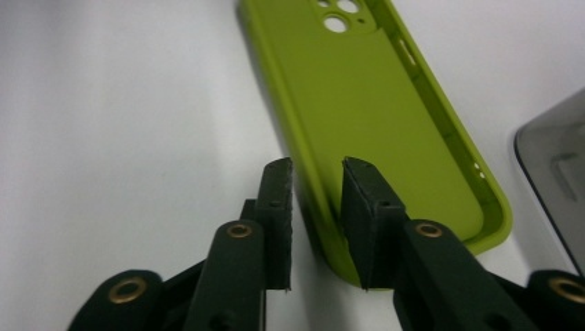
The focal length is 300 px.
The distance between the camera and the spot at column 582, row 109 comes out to 4.6 in.
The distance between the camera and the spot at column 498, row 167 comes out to 5.5 in.
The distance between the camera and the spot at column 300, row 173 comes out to 4.1 in.
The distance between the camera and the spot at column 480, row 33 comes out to 7.1 in.
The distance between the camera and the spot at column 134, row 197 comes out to 4.2 in.
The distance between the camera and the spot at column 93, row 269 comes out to 3.8 in.
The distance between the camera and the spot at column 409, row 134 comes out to 5.0 in.
